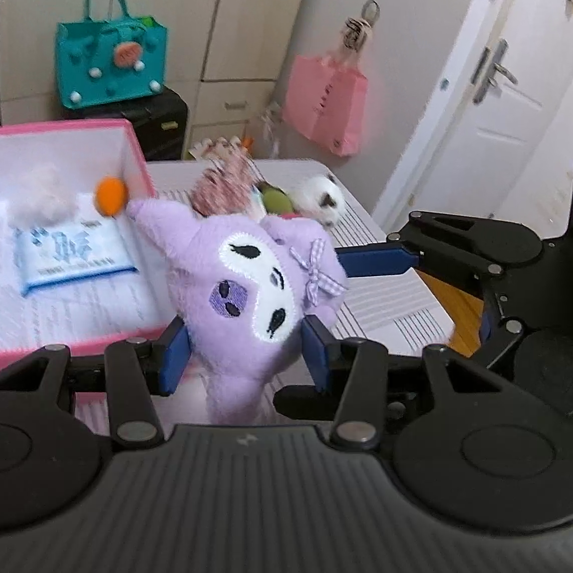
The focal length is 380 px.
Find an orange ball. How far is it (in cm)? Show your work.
Location: (111, 195)
Edge pixels: (109, 217), (112, 176)
Span in pixels = √((112 − 109)² + (217 − 176)²) = 41 px
Real span ≈ 5.0 cm
Depth = focal length × real span ÷ span in pixels = 380 × 5.0 ÷ 41 = 46.3 cm
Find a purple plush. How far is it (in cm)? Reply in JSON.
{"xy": [251, 288], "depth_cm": 14.9}
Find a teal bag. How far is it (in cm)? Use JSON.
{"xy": [113, 62], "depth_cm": 84.0}
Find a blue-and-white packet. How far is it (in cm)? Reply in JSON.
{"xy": [75, 253], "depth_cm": 36.8}
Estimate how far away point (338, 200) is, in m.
0.49
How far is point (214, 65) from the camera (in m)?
1.21
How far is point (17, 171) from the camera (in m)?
0.39
